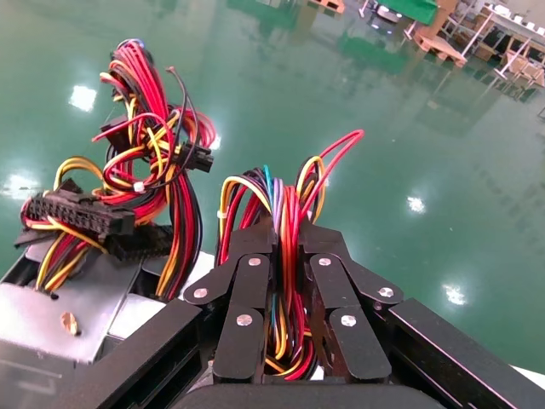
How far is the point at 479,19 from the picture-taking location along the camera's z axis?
5036mm

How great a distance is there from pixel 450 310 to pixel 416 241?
40.8cm

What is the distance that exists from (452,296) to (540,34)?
515.5 centimetres

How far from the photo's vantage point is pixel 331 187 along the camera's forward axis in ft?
6.924

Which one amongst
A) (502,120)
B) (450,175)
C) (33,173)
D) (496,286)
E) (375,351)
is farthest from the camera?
(502,120)

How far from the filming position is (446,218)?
2312 mm

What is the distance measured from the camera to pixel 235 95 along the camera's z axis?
2.450 m

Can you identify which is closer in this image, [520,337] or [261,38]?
[520,337]

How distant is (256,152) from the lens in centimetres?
211.9

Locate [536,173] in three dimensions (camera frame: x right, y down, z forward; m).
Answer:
(2.305, -0.271, 3.308)

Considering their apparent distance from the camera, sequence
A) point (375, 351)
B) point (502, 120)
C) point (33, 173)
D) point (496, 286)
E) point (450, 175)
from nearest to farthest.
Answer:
1. point (375, 351)
2. point (33, 173)
3. point (496, 286)
4. point (450, 175)
5. point (502, 120)

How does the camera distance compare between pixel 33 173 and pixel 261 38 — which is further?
pixel 261 38

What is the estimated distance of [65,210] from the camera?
0.205 metres

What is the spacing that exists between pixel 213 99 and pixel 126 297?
2230mm

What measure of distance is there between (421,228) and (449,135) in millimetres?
1430

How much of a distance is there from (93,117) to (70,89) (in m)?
0.239

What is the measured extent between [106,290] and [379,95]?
340.1cm

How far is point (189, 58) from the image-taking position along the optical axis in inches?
100.98

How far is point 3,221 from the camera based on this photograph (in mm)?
1271

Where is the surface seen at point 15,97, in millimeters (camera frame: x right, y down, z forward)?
(-1212, -504, 1698)

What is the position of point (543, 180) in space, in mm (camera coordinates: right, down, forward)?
(2321, -207, 3247)

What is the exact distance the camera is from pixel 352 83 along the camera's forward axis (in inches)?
128.48
